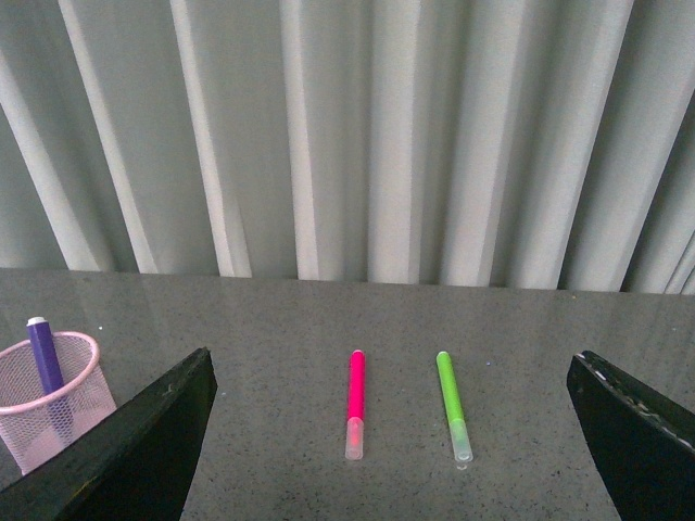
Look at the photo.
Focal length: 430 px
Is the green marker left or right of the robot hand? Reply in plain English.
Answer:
In the photo, the green marker is found to the right of the gripper.
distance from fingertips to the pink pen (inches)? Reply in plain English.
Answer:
The pink pen lies roughly 14 in from the fingertips.
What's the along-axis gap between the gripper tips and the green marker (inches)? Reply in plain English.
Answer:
Counting only the direction the gripper points, the green marker is ahead of the jaw tips by 9 in.
